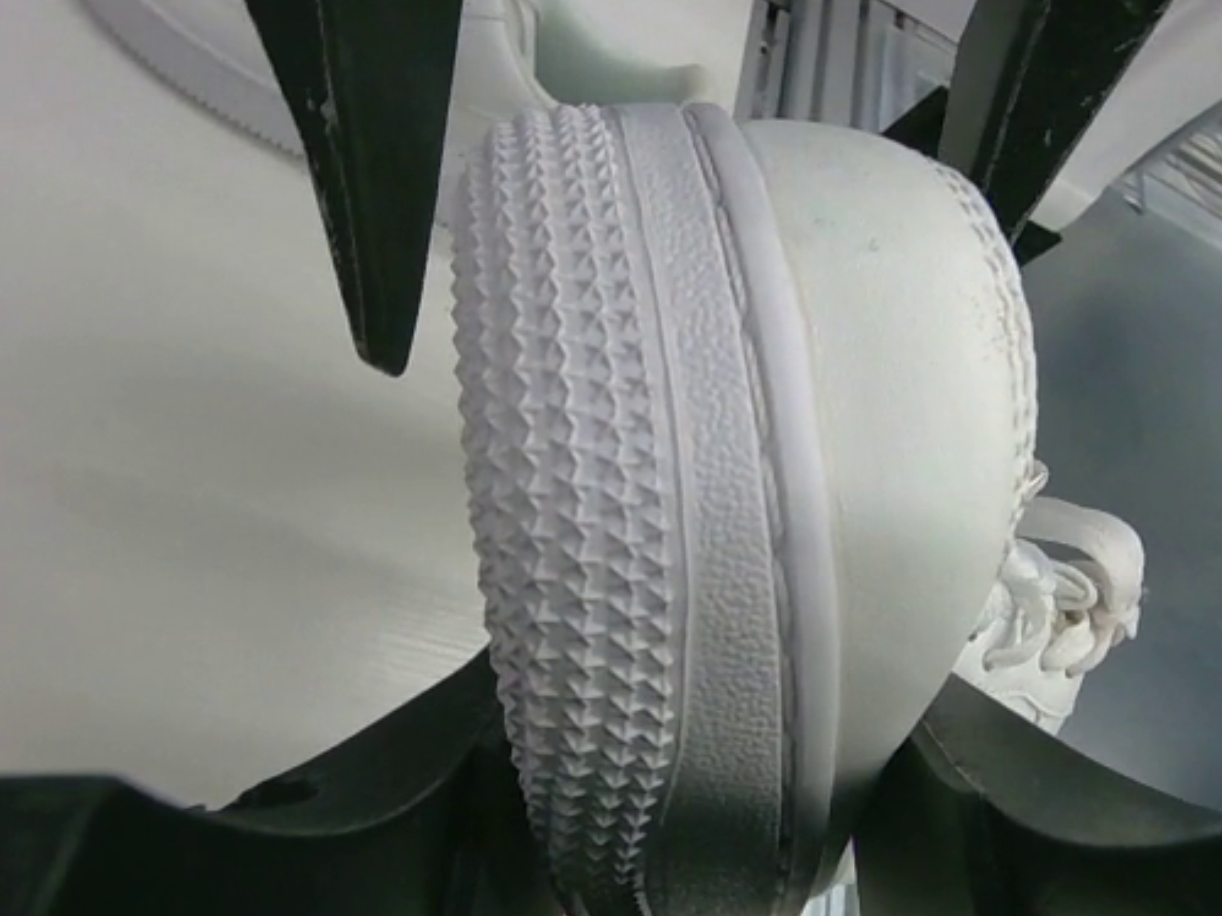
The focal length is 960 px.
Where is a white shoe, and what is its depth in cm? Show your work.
Location: (745, 344)
Edge pixels: (476, 534), (1027, 484)
Apparent size = sqrt((1027 - 476)^2 + (534 - 484)^2) = 553 px
Physical size: about 4.6 cm
Distance = focal length * physical size / apparent size = 960 * 4.6 / 553 = 8.0 cm
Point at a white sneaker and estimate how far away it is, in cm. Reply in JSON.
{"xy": [1054, 615], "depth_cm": 20.3}
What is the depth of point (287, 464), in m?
0.371
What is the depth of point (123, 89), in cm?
39.8
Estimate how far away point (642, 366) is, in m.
0.074
